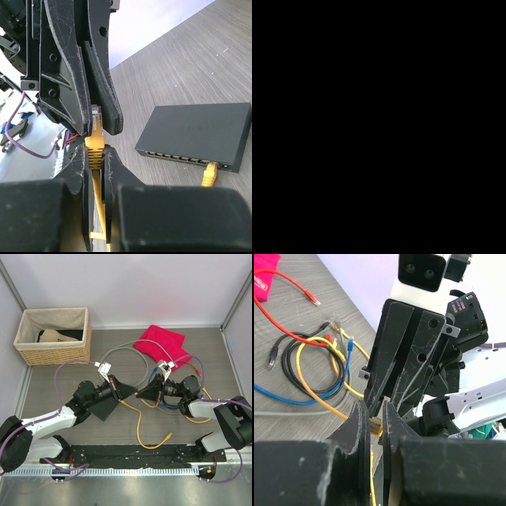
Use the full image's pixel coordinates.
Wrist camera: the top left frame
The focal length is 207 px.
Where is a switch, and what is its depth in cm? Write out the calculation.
Position in the image: (197, 131)
Endpoints: (147, 120), (246, 138)
Size in the image = √((246 − 147)² + (138 − 120)²) = 101 px
Actual size ≈ 15.9 cm
Depth = focal length × actual size / size in the image = 207 × 15.9 / 101 = 32.6 cm
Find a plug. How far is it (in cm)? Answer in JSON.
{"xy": [93, 146], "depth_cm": 13.1}
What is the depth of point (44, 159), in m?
0.592
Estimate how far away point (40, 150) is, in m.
0.651
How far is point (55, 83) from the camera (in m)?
0.180
